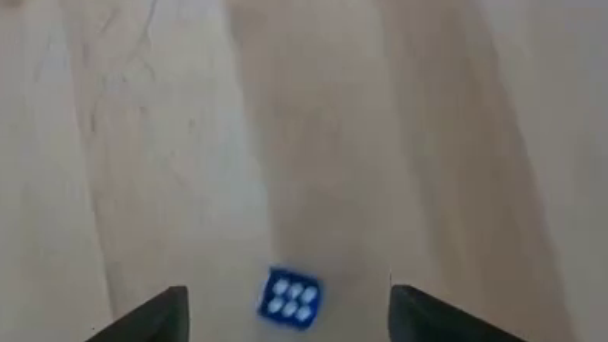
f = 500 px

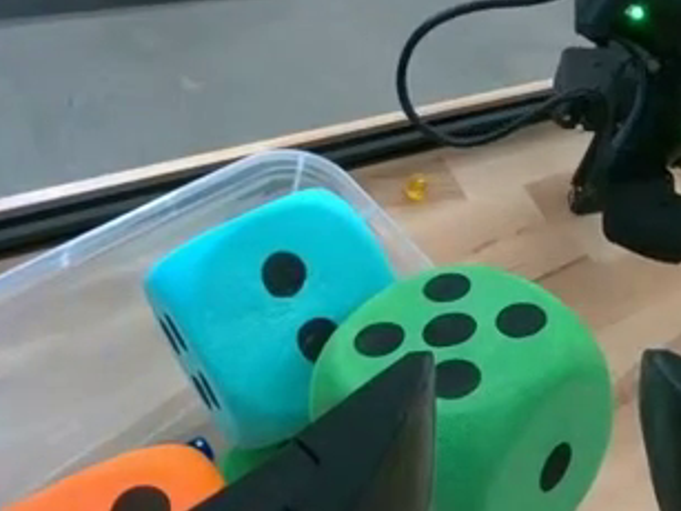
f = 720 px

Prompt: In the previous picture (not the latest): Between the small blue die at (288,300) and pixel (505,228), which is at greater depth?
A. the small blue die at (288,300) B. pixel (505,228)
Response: B.

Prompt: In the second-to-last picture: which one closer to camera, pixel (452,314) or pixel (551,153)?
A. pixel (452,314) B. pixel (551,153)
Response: A.

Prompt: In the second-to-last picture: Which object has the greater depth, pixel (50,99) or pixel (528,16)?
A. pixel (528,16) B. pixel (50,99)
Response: A.

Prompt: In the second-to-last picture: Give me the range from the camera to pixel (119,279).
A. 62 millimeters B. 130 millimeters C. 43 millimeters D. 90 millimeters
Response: B.

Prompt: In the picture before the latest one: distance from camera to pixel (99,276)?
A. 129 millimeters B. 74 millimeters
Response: A.

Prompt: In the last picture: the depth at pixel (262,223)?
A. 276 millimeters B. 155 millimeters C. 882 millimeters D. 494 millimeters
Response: A.

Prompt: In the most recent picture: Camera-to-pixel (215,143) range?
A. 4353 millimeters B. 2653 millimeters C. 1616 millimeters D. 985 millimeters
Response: C.

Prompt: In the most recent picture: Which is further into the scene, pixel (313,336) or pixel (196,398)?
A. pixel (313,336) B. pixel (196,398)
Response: B.

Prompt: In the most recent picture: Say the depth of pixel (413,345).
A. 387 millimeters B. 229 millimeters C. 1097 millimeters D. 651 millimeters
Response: B.

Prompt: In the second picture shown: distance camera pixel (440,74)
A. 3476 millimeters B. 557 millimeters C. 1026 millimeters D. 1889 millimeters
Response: D.

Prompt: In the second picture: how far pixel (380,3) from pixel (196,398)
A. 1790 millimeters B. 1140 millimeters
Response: A.

